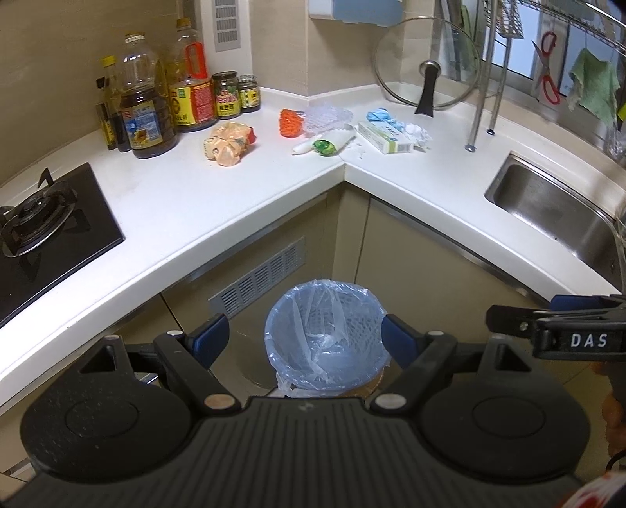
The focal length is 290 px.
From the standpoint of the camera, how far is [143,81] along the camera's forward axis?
1.495ft

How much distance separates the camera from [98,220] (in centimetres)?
39.5

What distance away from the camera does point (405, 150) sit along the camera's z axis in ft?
1.793

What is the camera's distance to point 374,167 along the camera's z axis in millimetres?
496

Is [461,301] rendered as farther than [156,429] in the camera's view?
Yes

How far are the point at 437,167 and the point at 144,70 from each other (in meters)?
0.626

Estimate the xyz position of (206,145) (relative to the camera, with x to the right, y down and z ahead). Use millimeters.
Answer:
(-181, -189, 490)

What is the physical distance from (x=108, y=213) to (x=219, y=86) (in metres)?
0.430

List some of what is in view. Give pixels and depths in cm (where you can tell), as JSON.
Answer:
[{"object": "gas hob", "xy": [35, 219]}, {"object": "glass lid", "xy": [427, 65]}, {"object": "steel sink", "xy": [563, 219]}, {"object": "small box", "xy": [385, 137], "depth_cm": 54.0}, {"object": "orange wrapper", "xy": [229, 143], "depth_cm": 48.4}, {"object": "blue bag", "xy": [324, 327], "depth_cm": 67.0}]

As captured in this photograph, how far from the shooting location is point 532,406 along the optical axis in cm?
4.6

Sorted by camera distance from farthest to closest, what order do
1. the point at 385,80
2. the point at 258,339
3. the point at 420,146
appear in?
the point at 385,80
the point at 258,339
the point at 420,146

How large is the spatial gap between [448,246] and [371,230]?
17.1 cm

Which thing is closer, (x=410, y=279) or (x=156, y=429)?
(x=156, y=429)

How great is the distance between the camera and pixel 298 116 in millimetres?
589

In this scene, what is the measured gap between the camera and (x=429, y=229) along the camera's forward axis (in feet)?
1.523

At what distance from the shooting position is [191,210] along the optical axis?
0.412 m

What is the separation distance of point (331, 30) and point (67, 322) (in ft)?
2.553

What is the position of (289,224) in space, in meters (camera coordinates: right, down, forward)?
(-0.029, -0.042, 0.523)
